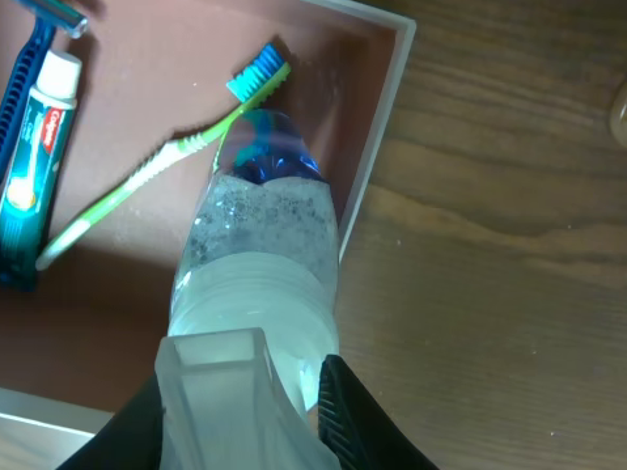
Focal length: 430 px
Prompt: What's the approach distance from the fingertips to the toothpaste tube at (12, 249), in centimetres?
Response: Something like 14.4cm.

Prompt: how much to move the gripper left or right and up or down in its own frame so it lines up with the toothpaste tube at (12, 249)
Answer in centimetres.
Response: It's 14.0cm to the left and 3.9cm down.

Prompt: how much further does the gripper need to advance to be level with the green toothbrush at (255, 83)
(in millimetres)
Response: That'd be 150mm.

